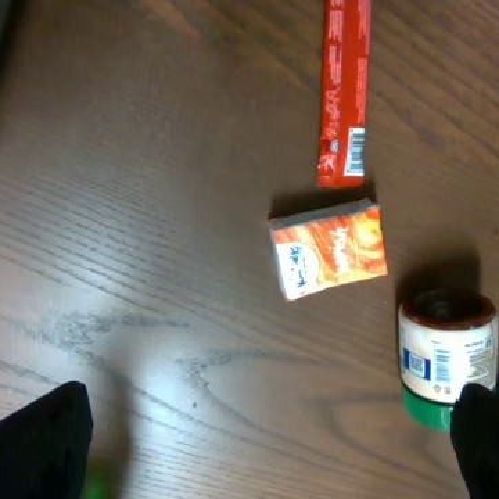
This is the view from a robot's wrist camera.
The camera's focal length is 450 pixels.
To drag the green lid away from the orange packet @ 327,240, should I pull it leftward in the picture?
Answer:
no
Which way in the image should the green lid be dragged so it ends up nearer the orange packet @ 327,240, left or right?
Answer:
left
